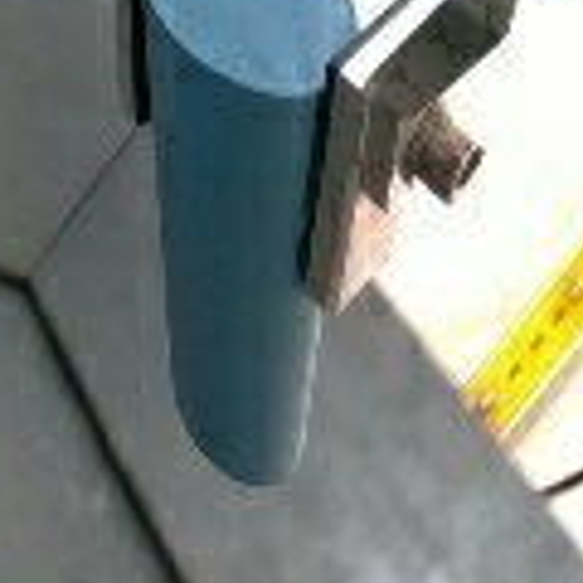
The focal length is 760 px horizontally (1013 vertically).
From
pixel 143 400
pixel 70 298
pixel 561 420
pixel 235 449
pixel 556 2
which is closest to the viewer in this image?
pixel 235 449

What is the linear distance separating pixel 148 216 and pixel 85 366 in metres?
0.104

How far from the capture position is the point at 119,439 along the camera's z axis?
41.5 centimetres

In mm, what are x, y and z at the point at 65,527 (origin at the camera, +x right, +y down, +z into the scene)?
(-106, 83, 344)

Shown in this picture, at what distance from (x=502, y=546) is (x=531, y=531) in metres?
0.021

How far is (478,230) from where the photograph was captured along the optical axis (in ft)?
1.911

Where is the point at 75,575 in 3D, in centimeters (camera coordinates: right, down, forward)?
(-9.6, 9.5, 32.7)

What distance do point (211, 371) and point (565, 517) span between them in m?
0.440

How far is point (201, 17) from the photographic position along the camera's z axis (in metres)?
0.117

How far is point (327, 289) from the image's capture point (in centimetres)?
12.7

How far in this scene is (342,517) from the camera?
1.365 feet

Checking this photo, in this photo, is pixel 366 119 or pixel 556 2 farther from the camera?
pixel 556 2

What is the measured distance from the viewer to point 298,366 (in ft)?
0.519

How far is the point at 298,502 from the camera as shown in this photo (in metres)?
0.415

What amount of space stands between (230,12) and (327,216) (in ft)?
0.093

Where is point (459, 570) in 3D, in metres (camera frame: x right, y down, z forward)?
(0.088, 0.112, 0.413)

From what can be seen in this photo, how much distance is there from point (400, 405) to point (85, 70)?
0.264 meters

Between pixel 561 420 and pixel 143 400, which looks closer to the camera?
pixel 143 400

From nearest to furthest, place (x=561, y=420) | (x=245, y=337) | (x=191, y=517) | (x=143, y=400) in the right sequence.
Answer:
(x=245, y=337) → (x=191, y=517) → (x=143, y=400) → (x=561, y=420)

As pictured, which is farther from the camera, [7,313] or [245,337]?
[7,313]

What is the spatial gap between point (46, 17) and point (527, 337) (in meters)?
0.352

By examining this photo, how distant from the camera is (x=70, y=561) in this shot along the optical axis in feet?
1.086

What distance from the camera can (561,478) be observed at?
21.42 inches
